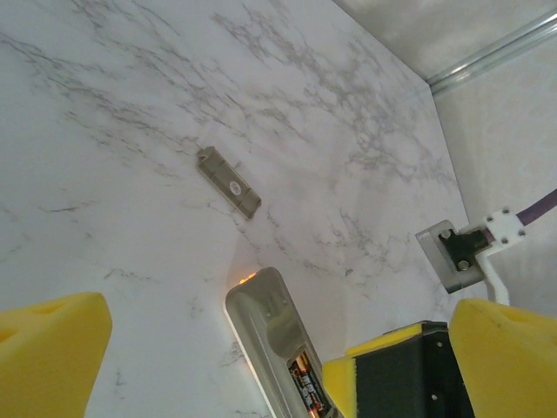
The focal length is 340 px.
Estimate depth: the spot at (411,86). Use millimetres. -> 635 millimetres
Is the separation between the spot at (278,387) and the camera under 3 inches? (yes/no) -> no
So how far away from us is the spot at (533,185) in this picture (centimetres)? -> 61.6 centimetres
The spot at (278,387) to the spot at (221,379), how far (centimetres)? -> 3.5 centimetres
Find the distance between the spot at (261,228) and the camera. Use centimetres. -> 26.4 centimetres
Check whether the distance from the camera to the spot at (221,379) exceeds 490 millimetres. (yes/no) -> no
